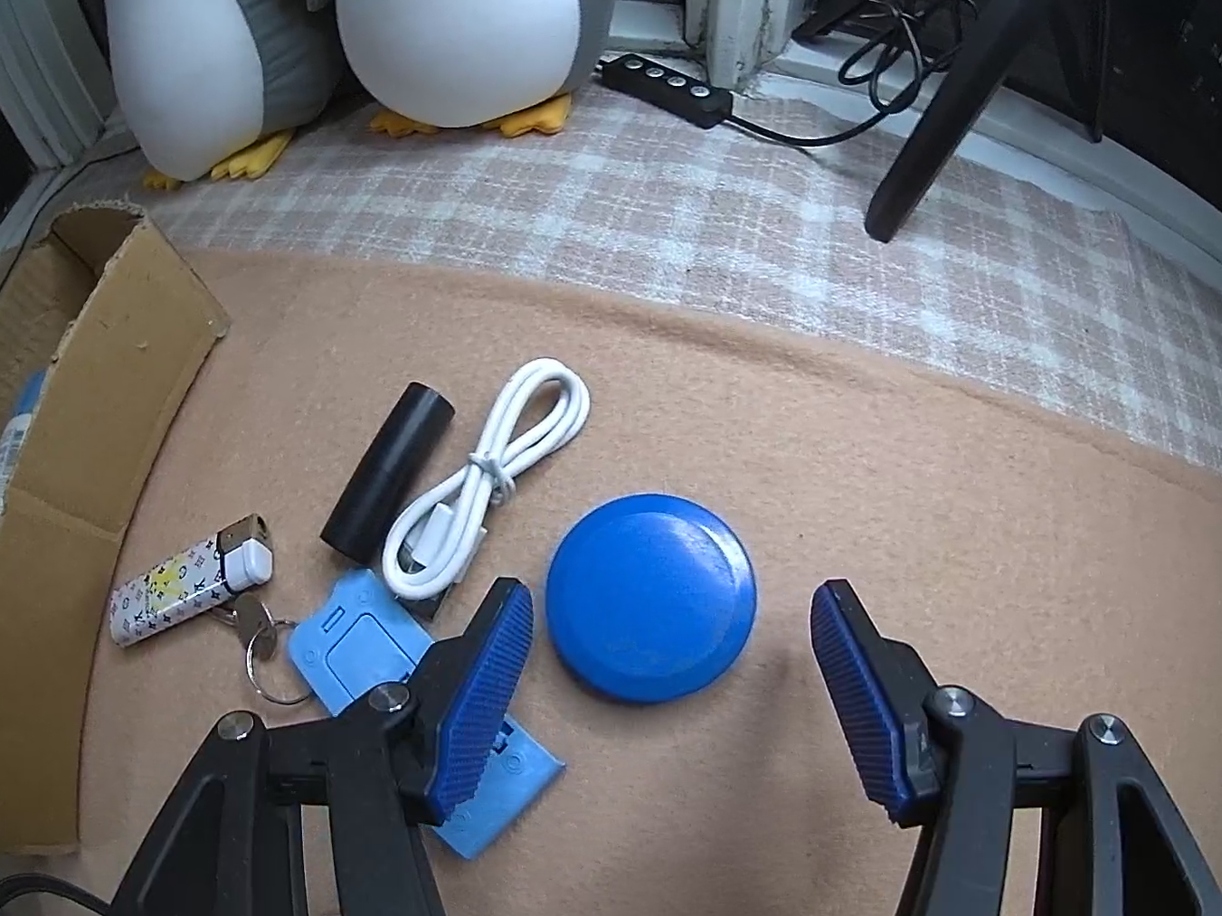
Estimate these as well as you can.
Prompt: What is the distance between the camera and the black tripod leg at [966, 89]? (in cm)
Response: Estimated at 14.2 centimeters.

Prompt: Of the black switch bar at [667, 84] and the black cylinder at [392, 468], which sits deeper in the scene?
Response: It would be the black switch bar.

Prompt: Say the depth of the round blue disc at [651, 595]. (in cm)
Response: Depth: 12.4 centimeters.

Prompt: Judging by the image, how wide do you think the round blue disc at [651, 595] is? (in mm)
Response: Somewhere near 49 millimeters.

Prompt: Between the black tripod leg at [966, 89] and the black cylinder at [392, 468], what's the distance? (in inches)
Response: 8.5 inches or so.

